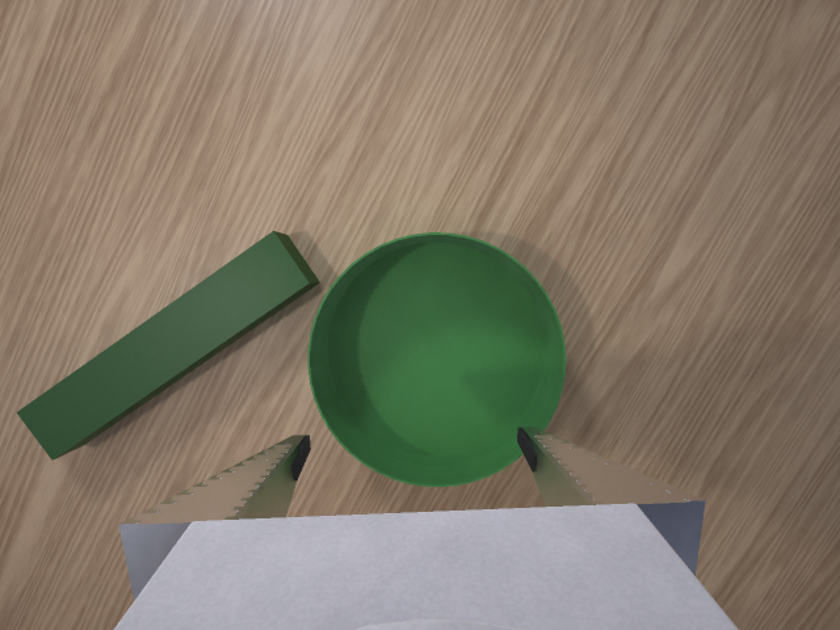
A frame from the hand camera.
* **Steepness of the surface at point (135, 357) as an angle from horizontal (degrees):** 0°
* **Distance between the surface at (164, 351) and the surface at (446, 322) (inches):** 6 inches
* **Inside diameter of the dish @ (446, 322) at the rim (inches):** 5 inches
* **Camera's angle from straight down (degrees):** 5°
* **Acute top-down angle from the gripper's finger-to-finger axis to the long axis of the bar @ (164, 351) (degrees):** 32°
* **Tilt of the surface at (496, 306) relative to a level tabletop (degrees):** 0°
